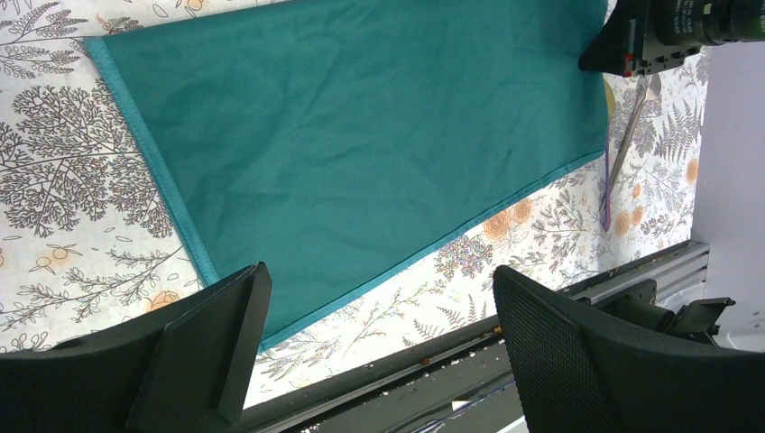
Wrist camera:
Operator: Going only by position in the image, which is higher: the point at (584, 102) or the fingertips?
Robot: The point at (584, 102) is higher in the image.
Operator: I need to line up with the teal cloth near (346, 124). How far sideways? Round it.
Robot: Maybe 0.03 m to the left.
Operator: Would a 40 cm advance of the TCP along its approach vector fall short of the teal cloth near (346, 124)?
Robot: no
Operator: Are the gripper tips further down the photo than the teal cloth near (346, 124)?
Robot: Yes.
